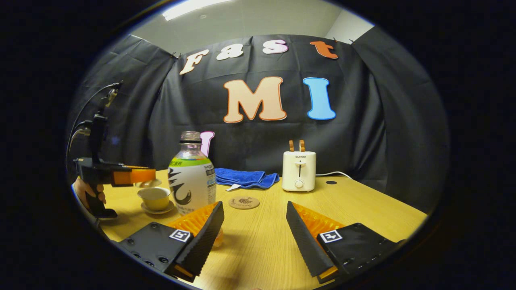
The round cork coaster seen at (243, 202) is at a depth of 379 millimeters.
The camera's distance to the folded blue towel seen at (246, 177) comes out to 630 millimeters.
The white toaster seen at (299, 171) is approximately 124 millimeters in width.
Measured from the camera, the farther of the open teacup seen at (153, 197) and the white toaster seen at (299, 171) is the white toaster.
